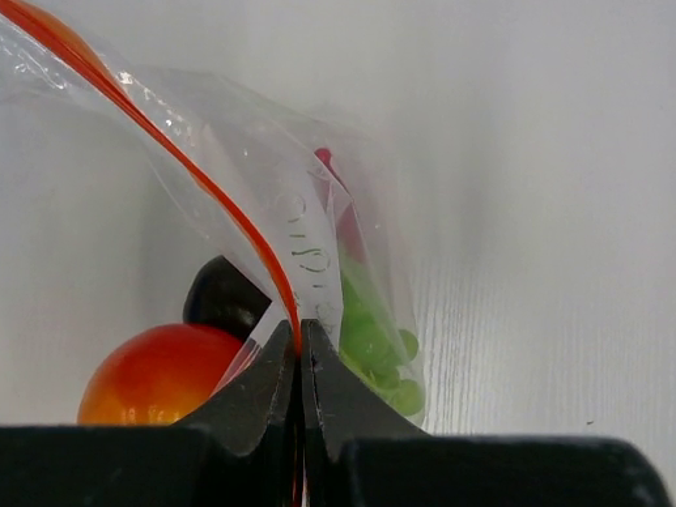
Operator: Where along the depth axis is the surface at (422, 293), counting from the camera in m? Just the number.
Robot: 0.307
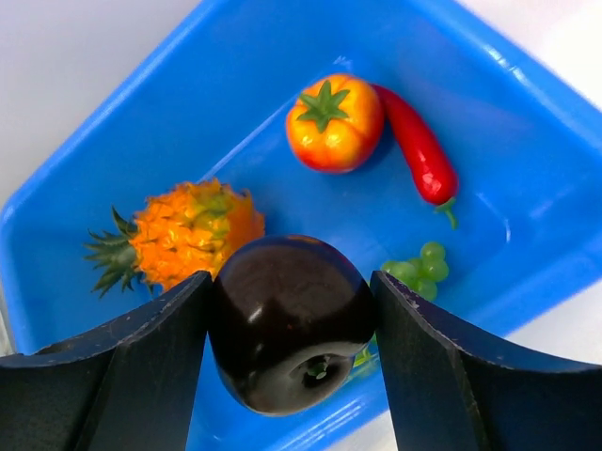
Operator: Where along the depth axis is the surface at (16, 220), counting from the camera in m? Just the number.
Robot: 0.328
